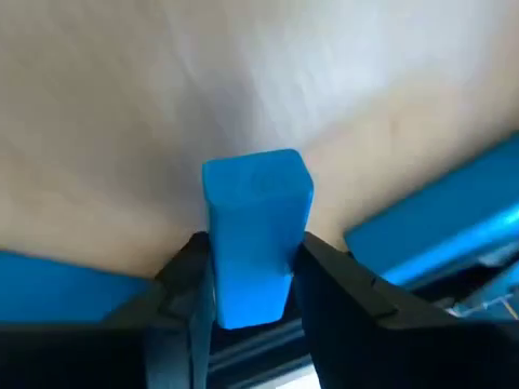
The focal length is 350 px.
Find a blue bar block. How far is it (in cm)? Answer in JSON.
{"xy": [256, 184], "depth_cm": 7.9}
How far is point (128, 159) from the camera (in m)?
0.097
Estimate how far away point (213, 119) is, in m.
0.094
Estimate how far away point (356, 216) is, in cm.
13.9
